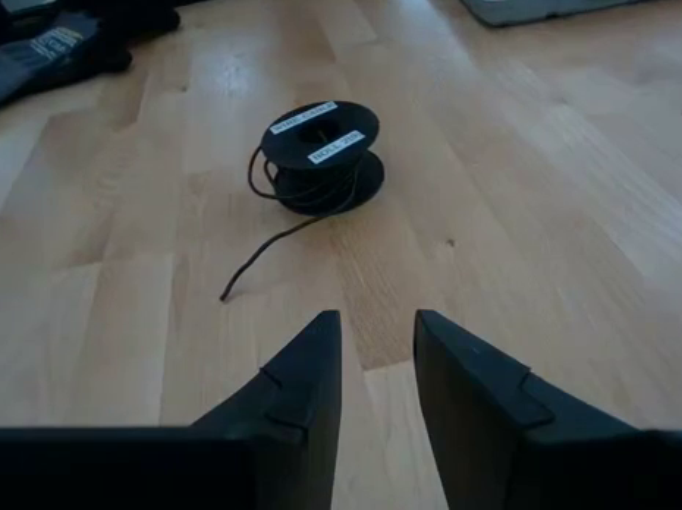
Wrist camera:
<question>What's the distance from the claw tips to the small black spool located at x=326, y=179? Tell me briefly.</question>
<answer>Approximately 155 mm.</answer>
